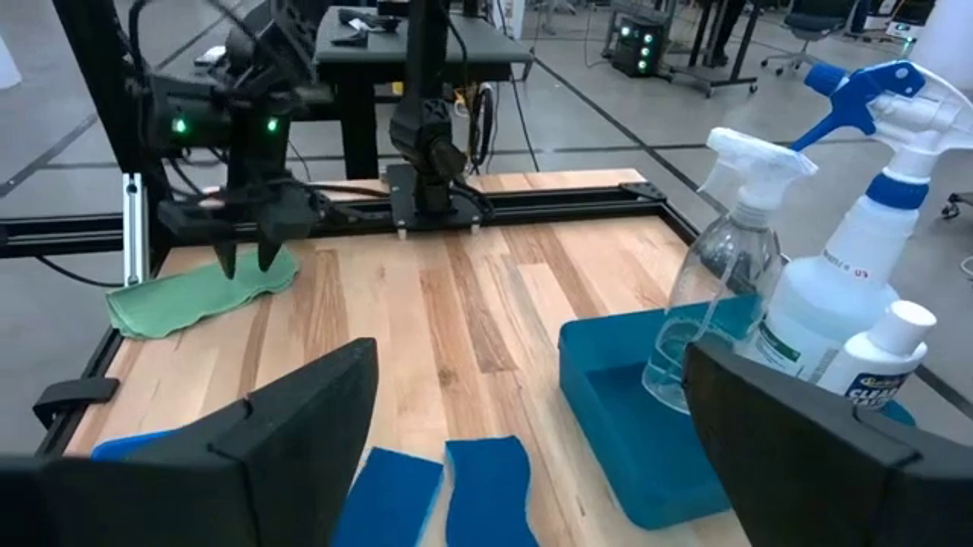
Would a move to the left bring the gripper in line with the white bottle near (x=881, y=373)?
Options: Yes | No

No

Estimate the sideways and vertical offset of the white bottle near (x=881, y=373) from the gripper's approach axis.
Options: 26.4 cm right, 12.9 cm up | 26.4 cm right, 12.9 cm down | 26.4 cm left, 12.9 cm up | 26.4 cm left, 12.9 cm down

26.4 cm right, 12.9 cm down

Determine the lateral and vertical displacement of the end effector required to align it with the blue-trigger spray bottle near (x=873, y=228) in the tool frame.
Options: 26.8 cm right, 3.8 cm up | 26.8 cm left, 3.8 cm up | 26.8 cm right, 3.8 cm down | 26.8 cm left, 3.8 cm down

26.8 cm right, 3.8 cm down

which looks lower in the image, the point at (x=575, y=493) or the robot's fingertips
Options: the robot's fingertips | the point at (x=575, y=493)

the point at (x=575, y=493)

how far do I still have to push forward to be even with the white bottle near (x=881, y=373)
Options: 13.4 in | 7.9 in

7.9 in

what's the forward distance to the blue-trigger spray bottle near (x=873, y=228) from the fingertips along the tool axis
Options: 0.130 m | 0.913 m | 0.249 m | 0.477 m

0.249 m

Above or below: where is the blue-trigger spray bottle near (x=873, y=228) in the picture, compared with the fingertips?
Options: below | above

above

